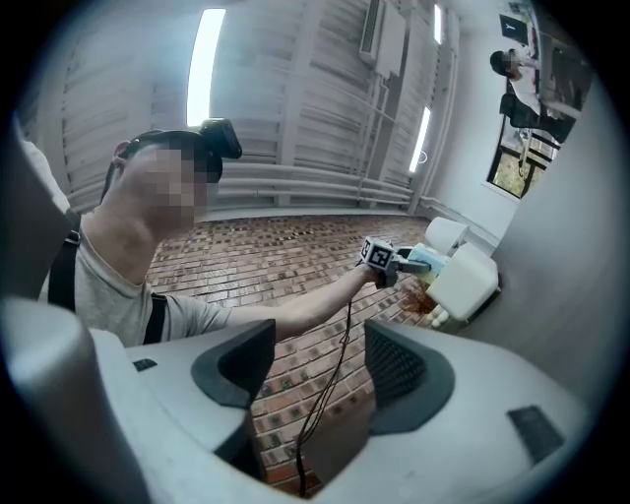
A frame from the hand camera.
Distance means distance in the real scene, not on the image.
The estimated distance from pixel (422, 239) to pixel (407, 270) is 1.88 meters.
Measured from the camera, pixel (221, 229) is 1.10 meters away.
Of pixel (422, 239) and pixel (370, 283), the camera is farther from pixel (422, 239).
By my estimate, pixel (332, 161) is 1.97 meters from the camera.
